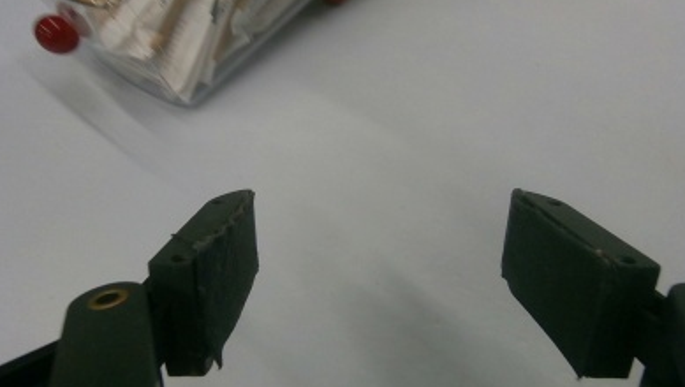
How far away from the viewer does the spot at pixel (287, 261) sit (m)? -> 0.146
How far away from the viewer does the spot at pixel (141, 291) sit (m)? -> 0.066
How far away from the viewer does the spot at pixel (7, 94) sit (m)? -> 0.201
